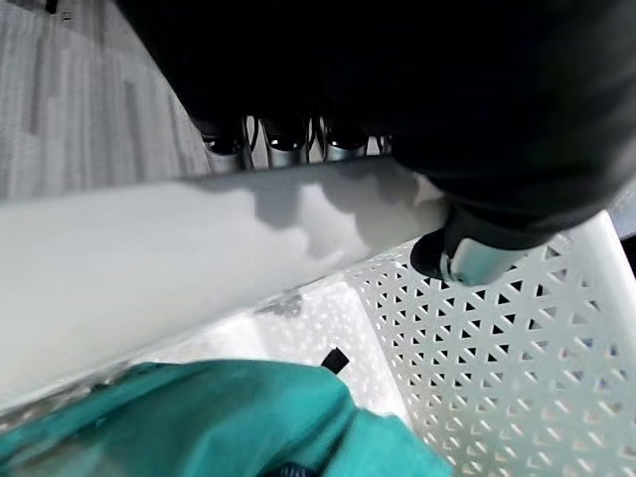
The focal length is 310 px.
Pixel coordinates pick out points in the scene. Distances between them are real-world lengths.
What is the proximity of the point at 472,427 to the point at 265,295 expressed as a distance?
241 millimetres

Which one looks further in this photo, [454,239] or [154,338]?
[454,239]

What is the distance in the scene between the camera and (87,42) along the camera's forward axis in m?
0.78

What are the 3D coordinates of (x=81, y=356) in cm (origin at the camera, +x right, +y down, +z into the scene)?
(-4.9, 2.0, 6.3)

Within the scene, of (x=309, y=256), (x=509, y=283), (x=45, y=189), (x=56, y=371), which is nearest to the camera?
(x=56, y=371)

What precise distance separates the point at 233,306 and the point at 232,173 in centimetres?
3.3

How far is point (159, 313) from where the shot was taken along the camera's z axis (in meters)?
0.07

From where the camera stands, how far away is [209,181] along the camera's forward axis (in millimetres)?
74

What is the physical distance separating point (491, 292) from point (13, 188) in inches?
30.08

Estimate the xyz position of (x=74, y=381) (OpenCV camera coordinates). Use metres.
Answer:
(-0.054, 0.027, 0.067)

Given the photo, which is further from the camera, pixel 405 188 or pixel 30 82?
pixel 30 82

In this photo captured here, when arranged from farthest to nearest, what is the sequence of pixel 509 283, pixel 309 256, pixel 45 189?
pixel 45 189
pixel 509 283
pixel 309 256

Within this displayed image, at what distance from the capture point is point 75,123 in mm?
682

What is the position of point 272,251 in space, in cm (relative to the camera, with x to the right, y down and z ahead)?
(-1.3, -0.1, 7.8)

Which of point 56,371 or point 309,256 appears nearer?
point 56,371

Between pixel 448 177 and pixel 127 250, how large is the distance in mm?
70

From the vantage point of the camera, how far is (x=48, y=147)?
62.3 cm

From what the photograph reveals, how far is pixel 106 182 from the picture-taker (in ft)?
2.22

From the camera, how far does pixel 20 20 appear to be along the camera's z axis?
68.8 cm

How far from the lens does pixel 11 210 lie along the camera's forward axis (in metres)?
0.06

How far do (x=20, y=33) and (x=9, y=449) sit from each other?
3.168 ft

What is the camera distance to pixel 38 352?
5.8cm

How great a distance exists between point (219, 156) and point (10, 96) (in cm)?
82.6
